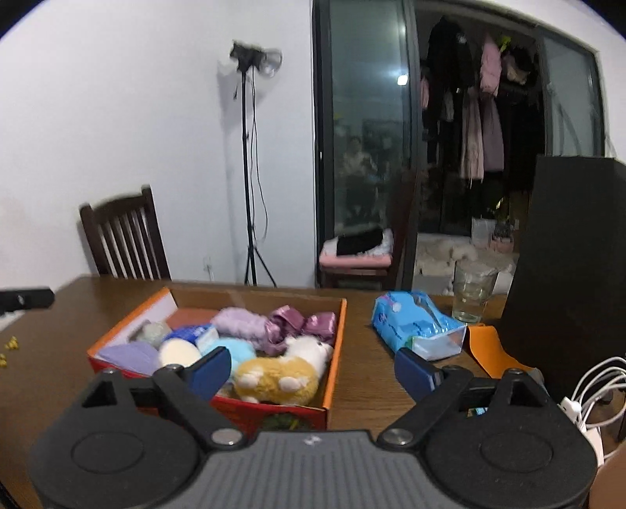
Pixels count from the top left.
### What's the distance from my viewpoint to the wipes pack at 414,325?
41.0cm.

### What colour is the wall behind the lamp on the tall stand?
The wall is white.

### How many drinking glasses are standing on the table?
One

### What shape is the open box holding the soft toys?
Rectangular

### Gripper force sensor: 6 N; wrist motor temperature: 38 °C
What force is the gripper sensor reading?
The gripper force sensor reads 6 N.

